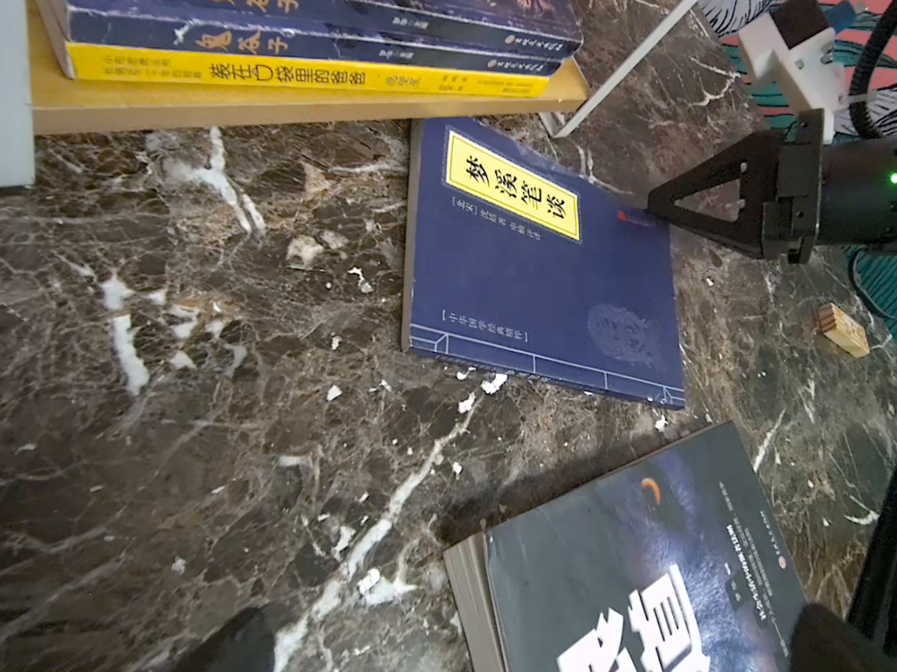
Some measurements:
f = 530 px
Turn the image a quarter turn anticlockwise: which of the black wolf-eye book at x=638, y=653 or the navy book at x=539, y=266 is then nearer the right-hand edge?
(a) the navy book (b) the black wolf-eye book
b
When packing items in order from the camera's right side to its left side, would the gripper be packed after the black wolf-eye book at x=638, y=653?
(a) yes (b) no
a
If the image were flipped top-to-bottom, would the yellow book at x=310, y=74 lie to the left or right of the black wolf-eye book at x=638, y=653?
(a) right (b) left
b
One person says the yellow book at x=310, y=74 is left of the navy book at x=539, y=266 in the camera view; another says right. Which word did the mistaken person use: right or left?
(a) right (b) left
a
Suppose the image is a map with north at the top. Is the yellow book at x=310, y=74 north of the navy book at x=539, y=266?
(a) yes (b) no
a
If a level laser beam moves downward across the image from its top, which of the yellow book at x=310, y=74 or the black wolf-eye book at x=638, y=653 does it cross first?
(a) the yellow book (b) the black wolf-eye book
a
